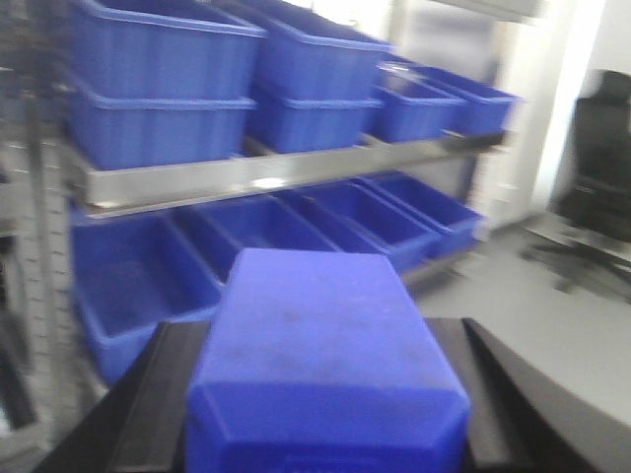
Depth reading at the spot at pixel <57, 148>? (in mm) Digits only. 1051
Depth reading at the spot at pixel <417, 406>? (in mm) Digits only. 71
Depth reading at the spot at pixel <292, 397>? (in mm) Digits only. 72
